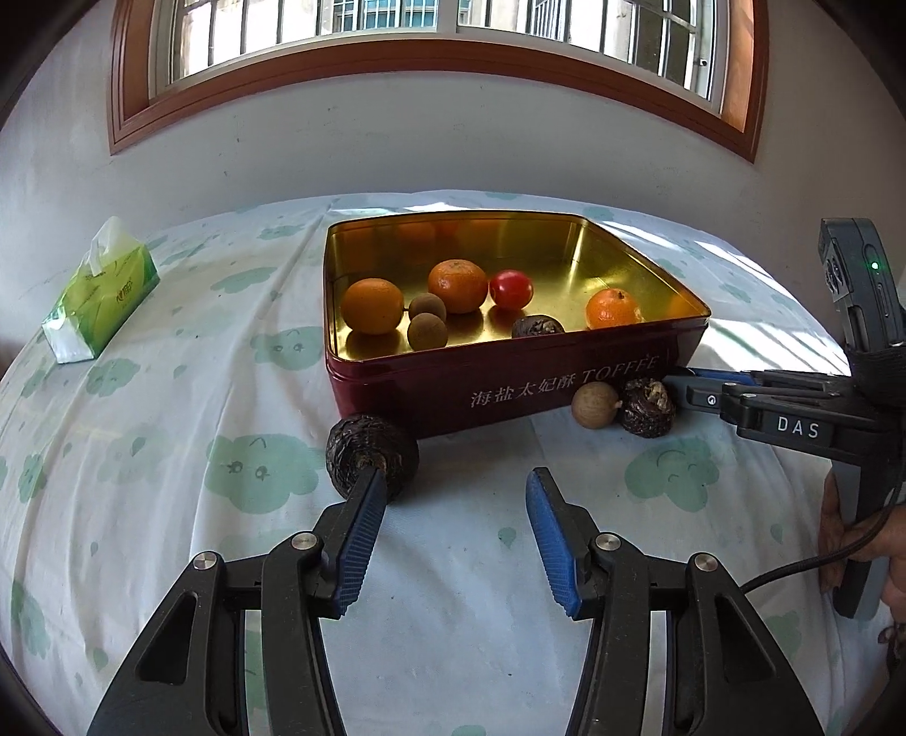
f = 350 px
Q1. If a vertical line swept across the image from left to right, which would it hit last: the wrinkled dark fruit at pixel <360, 440> or the red tomato at pixel <511, 287>?
A1. The red tomato.

Q2. Would a robot that believes the red tomato at pixel <511, 287> is further right than the smaller orange fruit at pixel <372, 302> in this view be mistaken?
A2. No.

Q3. Cropping slivers off the image's lower edge, which object is lost sooner, the wrinkled dark fruit at pixel <360, 440> or the smaller orange fruit at pixel <372, 302>?
A3. The wrinkled dark fruit.

Q4. If I tell someone to run a cable straight from the camera to one object, which needs less cable, the wrinkled dark fruit at pixel <360, 440> or the red tomato at pixel <511, 287>?
A4. The wrinkled dark fruit.

